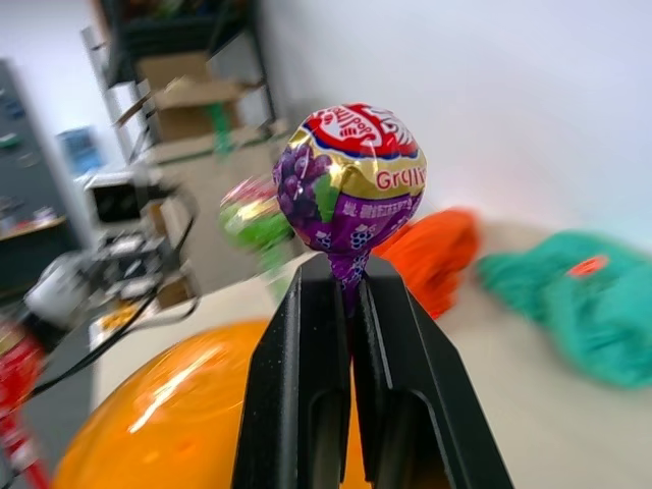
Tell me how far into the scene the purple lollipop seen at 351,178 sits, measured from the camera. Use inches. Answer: About 3 inches
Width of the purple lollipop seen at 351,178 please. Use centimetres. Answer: About 3 centimetres
